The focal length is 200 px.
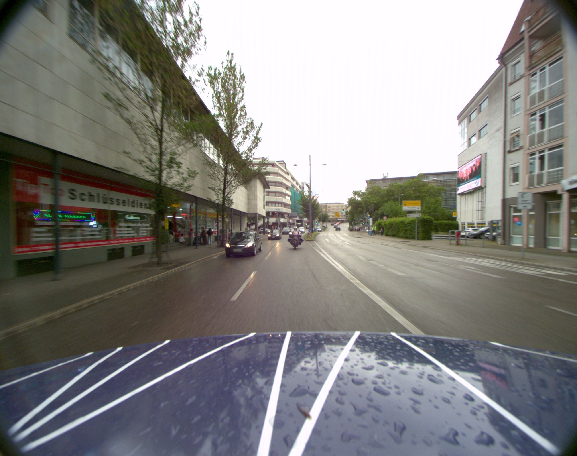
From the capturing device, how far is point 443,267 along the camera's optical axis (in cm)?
916

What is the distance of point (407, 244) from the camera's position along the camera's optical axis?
73.3ft

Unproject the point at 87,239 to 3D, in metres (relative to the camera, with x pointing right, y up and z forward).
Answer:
(-8.76, -0.40, 8.77)

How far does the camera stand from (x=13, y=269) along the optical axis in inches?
241

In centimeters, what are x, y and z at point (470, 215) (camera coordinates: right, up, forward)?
(3474, 283, 3894)

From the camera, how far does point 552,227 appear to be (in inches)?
561

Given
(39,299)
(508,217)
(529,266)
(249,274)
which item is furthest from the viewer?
(508,217)

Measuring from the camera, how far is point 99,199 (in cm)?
883

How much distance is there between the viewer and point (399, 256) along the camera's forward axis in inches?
498

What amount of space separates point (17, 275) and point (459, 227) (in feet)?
191

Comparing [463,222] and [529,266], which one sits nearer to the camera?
[529,266]

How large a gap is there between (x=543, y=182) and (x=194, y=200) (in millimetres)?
24557

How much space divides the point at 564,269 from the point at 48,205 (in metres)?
20.6

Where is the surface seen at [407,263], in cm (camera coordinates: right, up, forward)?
(584, -167, 1009)

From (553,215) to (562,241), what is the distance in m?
2.76

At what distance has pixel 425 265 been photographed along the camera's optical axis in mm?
9712

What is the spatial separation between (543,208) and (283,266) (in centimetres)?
1949

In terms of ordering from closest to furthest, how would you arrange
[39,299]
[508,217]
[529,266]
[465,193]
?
[39,299] < [529,266] < [508,217] < [465,193]

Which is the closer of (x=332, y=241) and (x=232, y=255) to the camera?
(x=232, y=255)

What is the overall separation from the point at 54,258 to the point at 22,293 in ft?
3.29

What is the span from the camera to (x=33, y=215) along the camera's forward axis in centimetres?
667

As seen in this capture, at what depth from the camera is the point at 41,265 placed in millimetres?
6817

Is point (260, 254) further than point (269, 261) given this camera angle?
Yes
